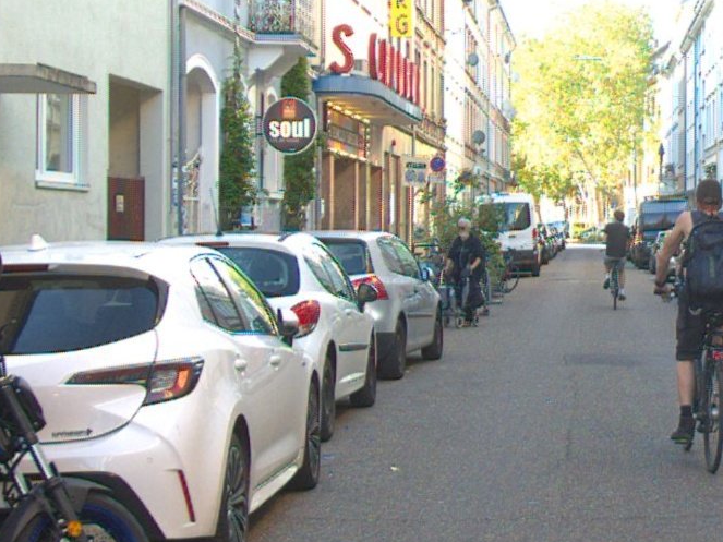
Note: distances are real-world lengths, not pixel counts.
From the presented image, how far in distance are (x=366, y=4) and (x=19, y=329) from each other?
41320mm

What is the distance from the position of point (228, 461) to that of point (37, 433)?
3.81 feet

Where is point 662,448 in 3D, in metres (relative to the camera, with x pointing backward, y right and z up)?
(-11.98, 2.06, -1.17)

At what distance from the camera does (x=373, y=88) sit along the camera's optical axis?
3965cm

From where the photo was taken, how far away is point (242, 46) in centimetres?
2981

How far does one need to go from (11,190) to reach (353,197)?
26.5m

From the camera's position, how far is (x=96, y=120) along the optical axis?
22.2 metres

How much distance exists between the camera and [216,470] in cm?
755

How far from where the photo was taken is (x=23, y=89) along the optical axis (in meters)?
17.9

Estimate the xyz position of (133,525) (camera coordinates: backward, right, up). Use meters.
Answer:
(-6.91, -0.84, -0.91)

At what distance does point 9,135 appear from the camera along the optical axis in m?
19.0

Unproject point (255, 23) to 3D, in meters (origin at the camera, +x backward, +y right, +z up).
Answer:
(-31.71, -1.83, 4.16)

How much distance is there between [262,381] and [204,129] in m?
21.1

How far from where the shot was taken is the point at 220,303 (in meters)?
8.22

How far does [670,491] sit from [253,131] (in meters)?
22.3

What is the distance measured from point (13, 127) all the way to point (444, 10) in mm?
54186

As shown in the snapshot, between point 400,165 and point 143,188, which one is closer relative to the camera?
point 143,188

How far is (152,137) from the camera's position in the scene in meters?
25.7

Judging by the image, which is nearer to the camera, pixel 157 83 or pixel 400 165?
pixel 157 83

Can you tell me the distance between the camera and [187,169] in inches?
1044
